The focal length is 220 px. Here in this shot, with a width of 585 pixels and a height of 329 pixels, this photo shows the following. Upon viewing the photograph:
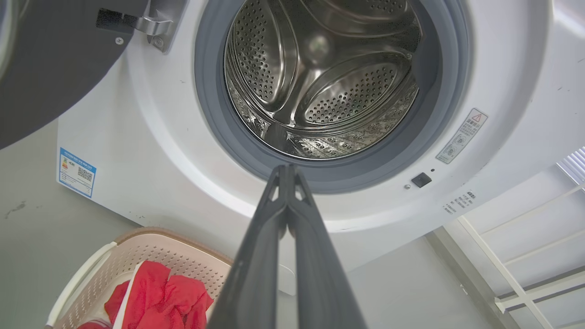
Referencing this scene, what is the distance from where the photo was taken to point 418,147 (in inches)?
12.51

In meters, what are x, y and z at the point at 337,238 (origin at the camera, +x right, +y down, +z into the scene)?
(0.088, 0.152, 0.425)

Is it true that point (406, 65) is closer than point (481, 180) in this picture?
No

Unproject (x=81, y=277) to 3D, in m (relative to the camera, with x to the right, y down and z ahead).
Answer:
(-0.266, 0.151, 0.272)

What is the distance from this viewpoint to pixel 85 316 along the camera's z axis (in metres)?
0.34

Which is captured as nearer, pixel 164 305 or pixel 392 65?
pixel 164 305

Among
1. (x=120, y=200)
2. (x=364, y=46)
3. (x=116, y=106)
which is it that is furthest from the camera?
(x=364, y=46)

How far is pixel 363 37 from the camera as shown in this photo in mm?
573

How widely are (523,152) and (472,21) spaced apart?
18.9cm

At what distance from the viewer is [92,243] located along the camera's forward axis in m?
0.43

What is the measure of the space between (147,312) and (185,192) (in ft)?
0.61

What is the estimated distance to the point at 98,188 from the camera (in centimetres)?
42.8

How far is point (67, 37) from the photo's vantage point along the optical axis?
0.19 m

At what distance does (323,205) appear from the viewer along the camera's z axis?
1.341 feet

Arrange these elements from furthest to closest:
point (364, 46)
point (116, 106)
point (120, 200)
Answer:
point (364, 46)
point (120, 200)
point (116, 106)

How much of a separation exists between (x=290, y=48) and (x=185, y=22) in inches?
15.71

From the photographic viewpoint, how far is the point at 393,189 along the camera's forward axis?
370 mm

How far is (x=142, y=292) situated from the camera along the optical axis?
0.34 metres

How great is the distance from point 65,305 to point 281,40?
660mm

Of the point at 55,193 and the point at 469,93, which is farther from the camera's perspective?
the point at 55,193

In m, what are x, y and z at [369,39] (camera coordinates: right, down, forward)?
(0.202, -0.308, 0.576)

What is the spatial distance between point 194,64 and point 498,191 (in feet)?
1.55

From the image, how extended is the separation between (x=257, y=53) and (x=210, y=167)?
0.41m
